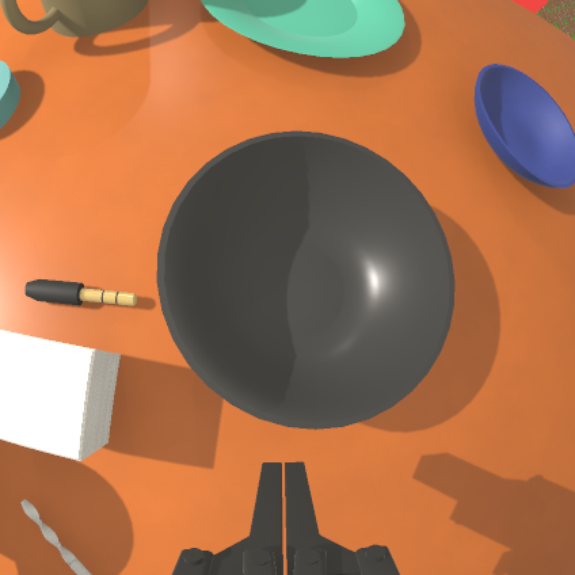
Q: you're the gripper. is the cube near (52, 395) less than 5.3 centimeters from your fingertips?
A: no
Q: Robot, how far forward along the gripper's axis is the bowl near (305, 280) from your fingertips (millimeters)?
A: 96 millimeters more.
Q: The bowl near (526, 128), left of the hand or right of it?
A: It's right for the bowl near (526, 128).
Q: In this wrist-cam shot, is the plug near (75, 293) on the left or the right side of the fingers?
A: Left.
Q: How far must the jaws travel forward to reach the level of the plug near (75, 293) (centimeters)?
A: Roughly 6.7 centimeters ahead of the tips.
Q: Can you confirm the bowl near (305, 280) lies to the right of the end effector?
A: yes
